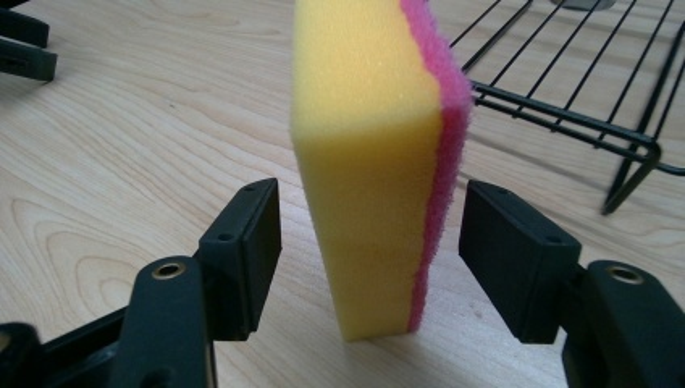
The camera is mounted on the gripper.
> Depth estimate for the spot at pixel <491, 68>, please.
245 mm
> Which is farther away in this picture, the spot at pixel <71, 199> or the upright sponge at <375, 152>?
The spot at pixel <71, 199>
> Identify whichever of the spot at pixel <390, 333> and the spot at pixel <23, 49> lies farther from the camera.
The spot at pixel <23, 49>
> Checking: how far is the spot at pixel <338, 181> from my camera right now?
64 mm
